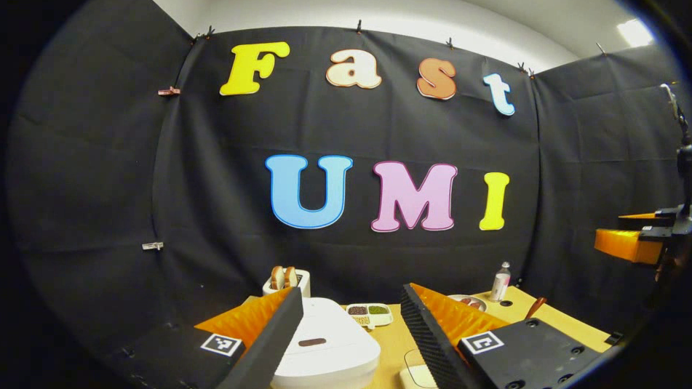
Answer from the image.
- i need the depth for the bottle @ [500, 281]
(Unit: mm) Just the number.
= 713
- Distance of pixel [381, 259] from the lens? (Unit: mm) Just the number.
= 881
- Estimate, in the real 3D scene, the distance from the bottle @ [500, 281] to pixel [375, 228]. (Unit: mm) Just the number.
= 580
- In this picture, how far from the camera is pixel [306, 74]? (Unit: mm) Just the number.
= 869
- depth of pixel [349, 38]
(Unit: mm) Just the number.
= 890
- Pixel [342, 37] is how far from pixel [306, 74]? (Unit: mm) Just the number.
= 317
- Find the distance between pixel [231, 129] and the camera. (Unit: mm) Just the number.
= 841
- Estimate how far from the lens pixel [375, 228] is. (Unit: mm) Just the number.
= 878
